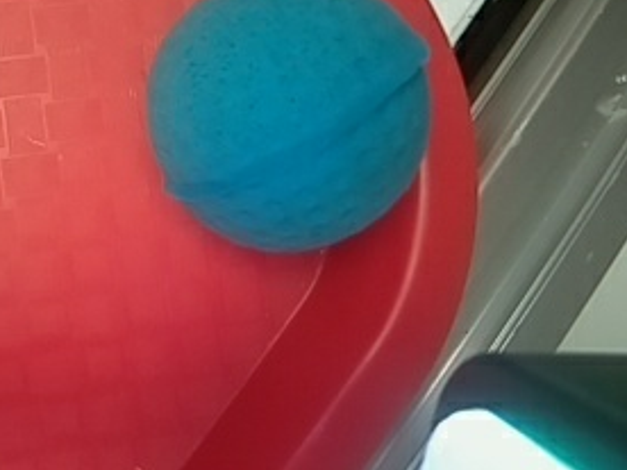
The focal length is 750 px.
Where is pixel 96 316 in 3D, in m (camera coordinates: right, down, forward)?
(-0.035, 0.014, 0.122)

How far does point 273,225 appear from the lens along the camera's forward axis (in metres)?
0.108

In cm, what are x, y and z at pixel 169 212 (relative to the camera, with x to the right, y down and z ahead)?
(-2.4, -0.4, 12.6)

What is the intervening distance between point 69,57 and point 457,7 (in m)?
0.075

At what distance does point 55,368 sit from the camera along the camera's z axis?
0.120m

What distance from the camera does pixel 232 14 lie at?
10.2 centimetres

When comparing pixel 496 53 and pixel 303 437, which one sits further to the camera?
pixel 496 53

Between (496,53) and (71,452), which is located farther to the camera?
(496,53)

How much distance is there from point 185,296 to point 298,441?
0.029 m

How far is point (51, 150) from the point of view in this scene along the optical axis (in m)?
0.118

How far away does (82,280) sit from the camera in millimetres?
121

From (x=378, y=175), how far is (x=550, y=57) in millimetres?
55

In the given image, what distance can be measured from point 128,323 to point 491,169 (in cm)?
6.9

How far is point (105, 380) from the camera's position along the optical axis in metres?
0.123

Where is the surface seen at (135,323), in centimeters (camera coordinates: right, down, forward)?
(-2.9, 1.5, 12.4)

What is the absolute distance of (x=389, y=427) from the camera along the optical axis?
0.126 metres

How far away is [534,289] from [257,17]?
0.074m

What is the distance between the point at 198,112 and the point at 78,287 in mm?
39

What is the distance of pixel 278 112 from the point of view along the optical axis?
10.0cm

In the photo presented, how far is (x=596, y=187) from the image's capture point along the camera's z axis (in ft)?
0.483
